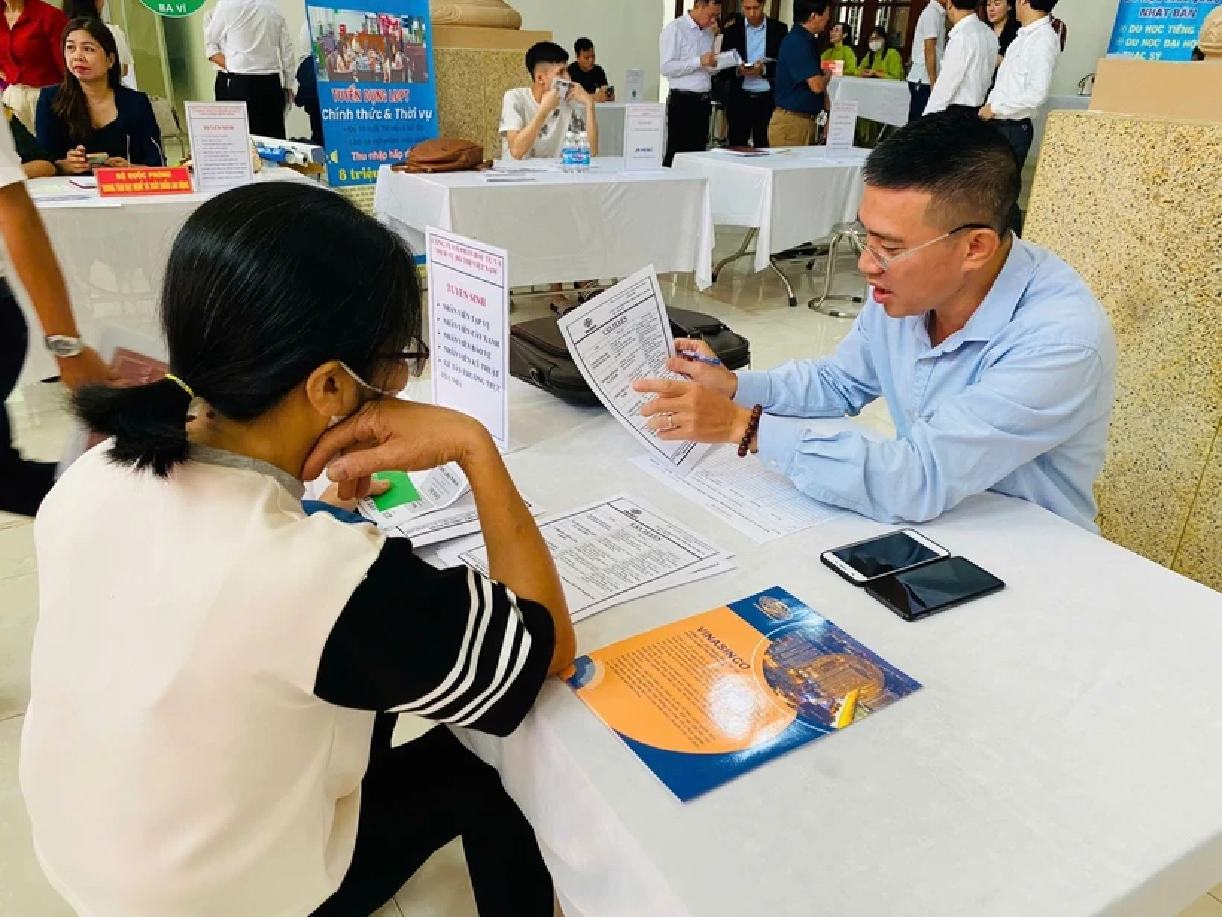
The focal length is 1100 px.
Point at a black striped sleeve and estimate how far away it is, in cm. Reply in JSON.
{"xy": [437, 646], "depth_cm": 86.9}
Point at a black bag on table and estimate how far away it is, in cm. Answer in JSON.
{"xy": [564, 373], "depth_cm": 149.5}
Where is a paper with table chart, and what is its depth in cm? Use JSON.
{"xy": [613, 555], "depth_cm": 114.0}
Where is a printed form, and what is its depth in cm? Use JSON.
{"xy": [628, 358], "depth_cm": 133.2}
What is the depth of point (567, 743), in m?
0.90
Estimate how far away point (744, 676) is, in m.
0.96
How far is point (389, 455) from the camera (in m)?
1.06
